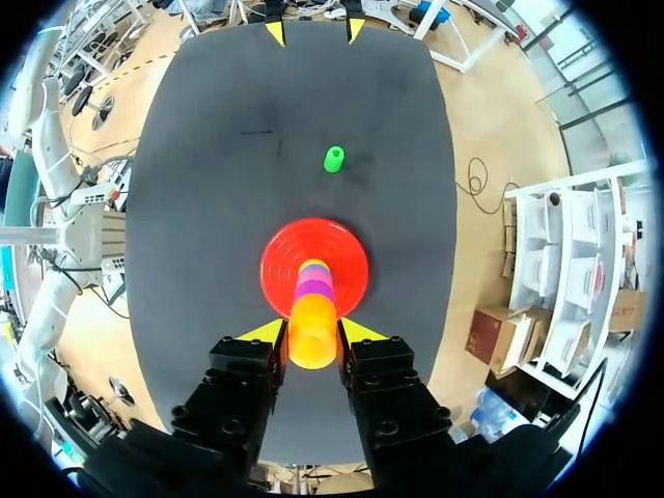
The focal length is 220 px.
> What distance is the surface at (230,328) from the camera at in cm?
35.4 centimeters
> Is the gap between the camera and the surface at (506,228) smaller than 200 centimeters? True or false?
True
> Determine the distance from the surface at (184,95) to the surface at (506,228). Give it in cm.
185.2 centimeters
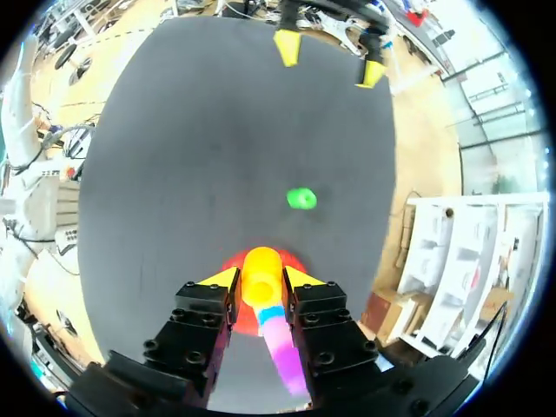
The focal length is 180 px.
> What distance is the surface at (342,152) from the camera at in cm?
32.5 centimeters
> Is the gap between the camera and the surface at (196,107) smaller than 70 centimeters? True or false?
True
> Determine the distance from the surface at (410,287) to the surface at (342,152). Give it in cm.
162.2 centimeters
